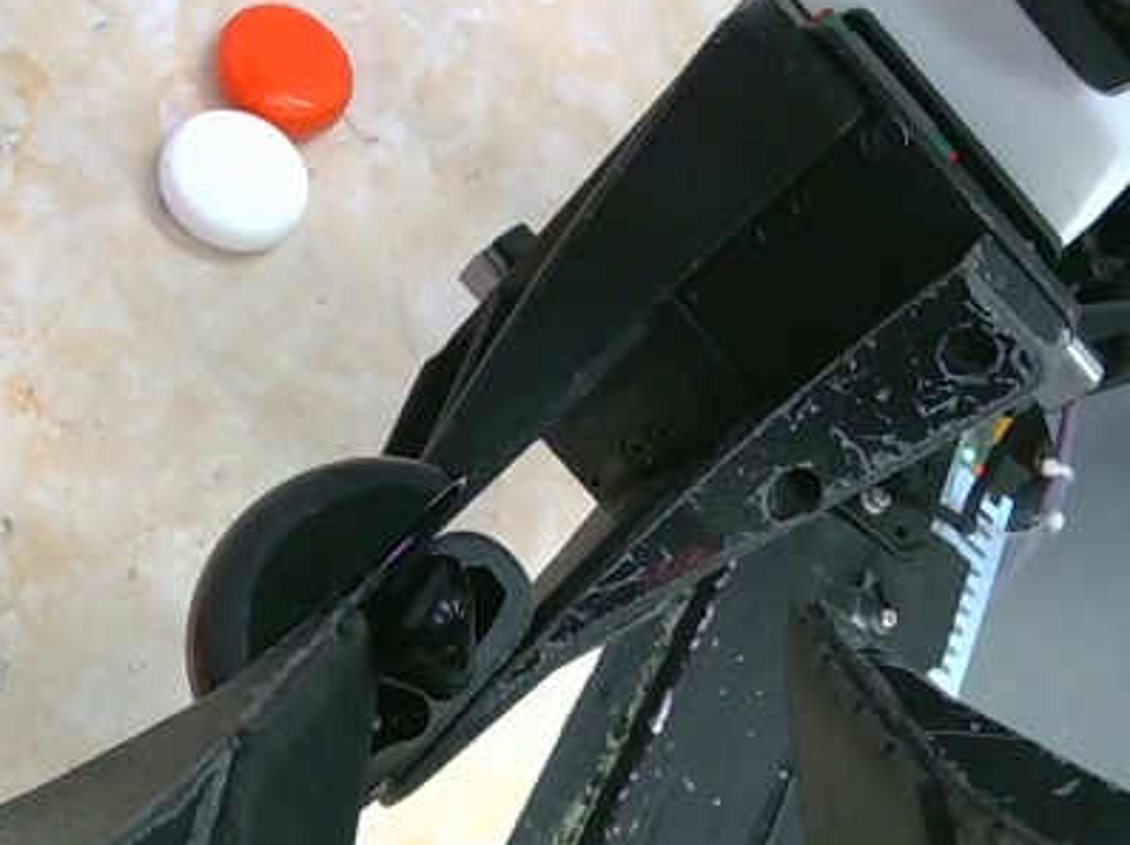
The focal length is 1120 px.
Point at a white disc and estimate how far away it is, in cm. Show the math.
Pixel: (234, 174)
Edge pixels: (178, 125), (287, 234)
Span in the image = √((287 - 178)² + (234 - 125)²) = 154 px
Physical span ≈ 4.9 cm
Distance = focal length · physical span / span in the image = 1120 · 4.9 / 154 = 35.6 cm
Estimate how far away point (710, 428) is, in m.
0.203
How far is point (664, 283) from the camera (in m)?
0.163
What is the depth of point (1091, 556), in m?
0.563
